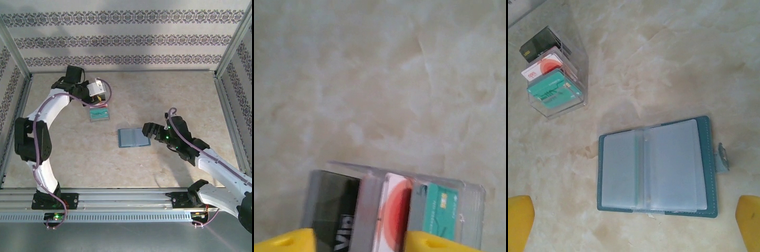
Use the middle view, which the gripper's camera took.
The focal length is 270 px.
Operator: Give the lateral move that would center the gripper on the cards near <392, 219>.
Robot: right 2.2 cm
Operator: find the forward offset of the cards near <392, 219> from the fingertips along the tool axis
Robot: 7.2 cm
